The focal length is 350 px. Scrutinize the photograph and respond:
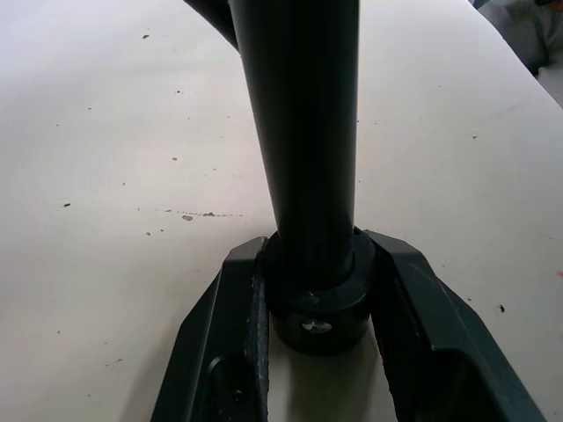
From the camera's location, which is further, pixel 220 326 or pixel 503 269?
pixel 503 269

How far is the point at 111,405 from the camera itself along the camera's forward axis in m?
0.088

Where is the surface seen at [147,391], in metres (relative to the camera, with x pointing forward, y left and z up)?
(0.090, 0.035, -0.048)

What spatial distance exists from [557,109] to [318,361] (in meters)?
0.174

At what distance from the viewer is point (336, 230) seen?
68 millimetres

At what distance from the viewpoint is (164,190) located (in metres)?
0.141

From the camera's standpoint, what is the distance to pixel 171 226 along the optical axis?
127 millimetres

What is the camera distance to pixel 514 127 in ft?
0.525

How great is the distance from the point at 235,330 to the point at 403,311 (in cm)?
3.1

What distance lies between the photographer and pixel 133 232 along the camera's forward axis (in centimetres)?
12.7

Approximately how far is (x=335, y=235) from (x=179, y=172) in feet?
0.322

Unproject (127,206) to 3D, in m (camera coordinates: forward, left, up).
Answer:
(0.136, 0.060, 0.001)

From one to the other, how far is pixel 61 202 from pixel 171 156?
4.8 centimetres

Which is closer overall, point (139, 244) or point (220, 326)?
point (220, 326)

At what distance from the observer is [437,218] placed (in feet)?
0.402

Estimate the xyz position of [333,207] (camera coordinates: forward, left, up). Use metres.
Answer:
(0.064, -0.010, 0.000)

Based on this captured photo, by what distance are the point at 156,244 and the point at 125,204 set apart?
27mm

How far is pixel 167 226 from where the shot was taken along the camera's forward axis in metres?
0.128

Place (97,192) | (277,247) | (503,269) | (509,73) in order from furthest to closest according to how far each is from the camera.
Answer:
(509,73) → (97,192) → (503,269) → (277,247)

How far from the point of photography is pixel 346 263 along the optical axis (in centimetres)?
7.4

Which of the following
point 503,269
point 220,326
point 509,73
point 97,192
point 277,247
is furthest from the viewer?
point 509,73
